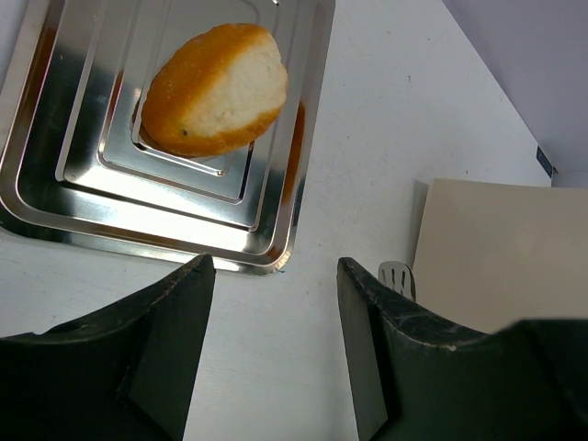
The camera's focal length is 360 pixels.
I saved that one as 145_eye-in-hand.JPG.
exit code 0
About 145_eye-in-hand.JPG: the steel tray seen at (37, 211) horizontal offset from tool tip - left: 172 millimetres
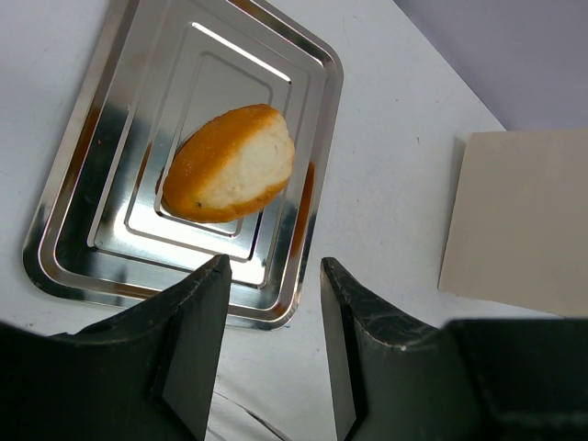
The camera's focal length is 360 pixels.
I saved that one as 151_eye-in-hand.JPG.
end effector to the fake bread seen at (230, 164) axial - 156 millimetres
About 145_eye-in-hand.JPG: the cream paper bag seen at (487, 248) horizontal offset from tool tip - right: 251 millimetres
